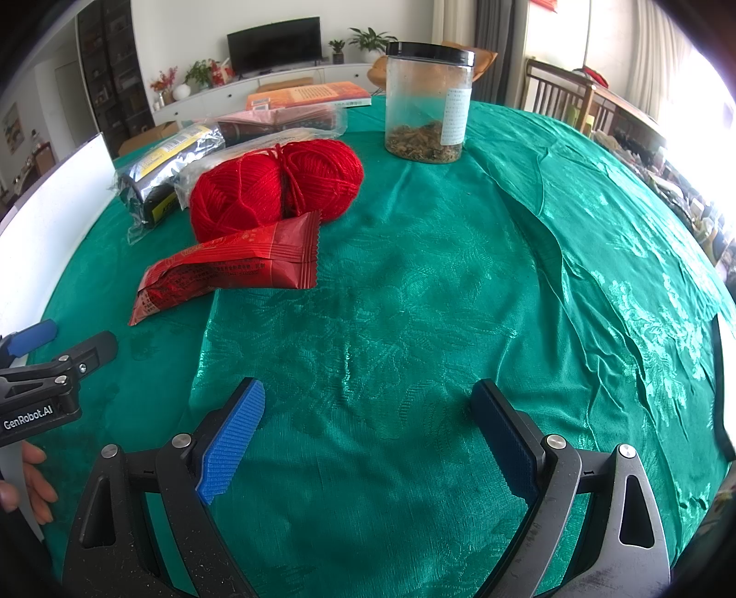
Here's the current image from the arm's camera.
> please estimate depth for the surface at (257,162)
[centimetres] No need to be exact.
Looks like 14 cm.
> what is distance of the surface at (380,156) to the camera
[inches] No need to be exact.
Roughly 10 in from the viewpoint.
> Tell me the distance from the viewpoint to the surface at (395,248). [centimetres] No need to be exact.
Somewhere near 17 cm.
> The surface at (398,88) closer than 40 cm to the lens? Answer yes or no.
yes
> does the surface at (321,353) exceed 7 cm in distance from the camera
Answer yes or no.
yes
